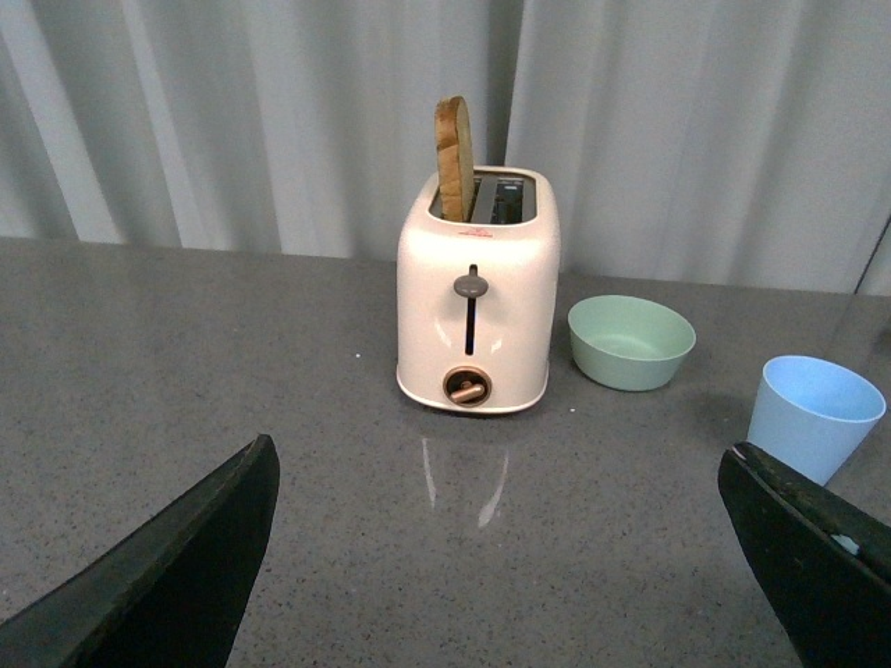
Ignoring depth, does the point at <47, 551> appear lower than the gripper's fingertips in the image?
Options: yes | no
yes
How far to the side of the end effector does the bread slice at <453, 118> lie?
0.2cm to the left.
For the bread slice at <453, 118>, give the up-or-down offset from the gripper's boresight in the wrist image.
0.4cm up.
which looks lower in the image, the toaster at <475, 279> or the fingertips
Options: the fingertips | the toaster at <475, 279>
the fingertips
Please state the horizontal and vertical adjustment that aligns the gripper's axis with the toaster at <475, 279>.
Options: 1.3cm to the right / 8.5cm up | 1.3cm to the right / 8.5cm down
1.3cm to the right / 8.5cm down
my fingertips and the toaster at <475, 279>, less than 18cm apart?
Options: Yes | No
No
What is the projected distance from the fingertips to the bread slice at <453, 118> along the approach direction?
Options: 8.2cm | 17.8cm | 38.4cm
38.4cm
